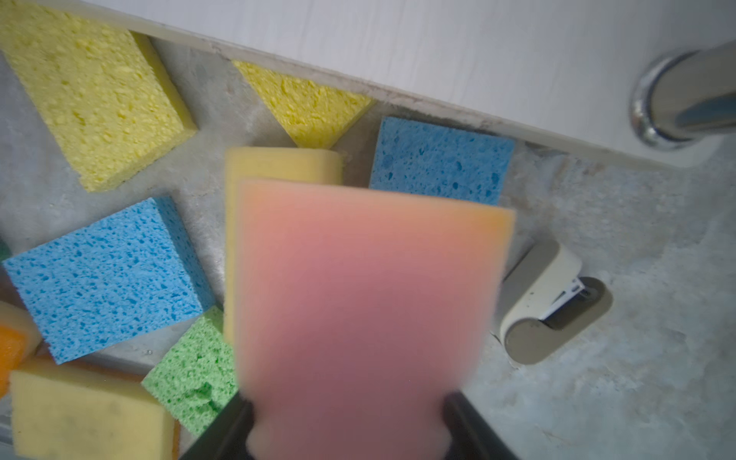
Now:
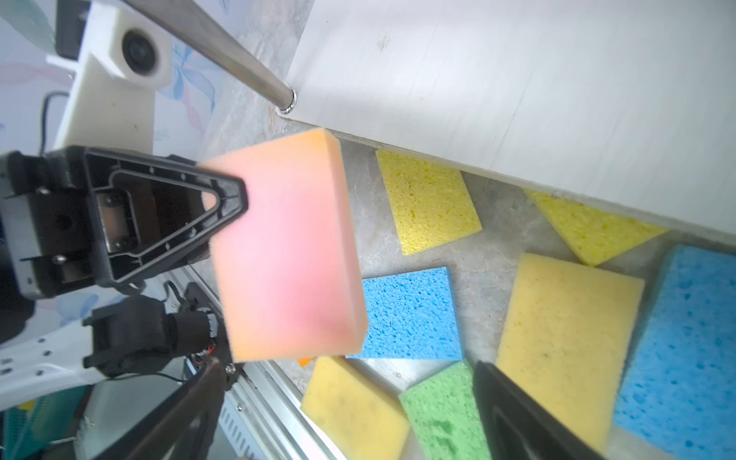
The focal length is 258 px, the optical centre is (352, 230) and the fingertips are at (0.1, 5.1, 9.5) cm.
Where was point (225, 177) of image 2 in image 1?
out of view
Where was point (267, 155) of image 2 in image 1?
out of view
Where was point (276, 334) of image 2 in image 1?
out of view
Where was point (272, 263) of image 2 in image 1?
out of view
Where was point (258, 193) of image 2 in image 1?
out of view
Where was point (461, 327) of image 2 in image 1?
[204, 270]
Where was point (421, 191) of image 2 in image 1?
[79, 74]
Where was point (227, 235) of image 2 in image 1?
out of view
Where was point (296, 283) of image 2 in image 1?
out of view
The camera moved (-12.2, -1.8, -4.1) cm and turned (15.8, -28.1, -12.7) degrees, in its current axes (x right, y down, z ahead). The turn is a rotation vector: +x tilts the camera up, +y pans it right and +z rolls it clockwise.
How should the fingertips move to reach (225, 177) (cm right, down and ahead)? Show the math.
In image 1: out of view, so can't triangulate
Estimated depth ≈ 12.5 cm
Right of the camera ≈ -6.1 cm
Down from the camera ≈ -2.4 cm
From the fingertips = (right, down, depth) - fingertips = (-6.1, -2.4, 12.5) - (0.1, 5.1, 9.5) = (-6.2, -7.5, 3.0) cm
Between the fingers? no
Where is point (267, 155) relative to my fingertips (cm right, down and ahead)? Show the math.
In image 1: out of view, so can't triangulate
Estimated depth ≈ 12.3 cm
Right of the camera ≈ -4.0 cm
Down from the camera ≈ -3.3 cm
From the fingertips = (right, down, depth) - fingertips = (-4.0, -3.3, 12.3) - (0.1, 5.1, 9.5) = (-4.1, -8.4, 2.8) cm
Between the fingers? no
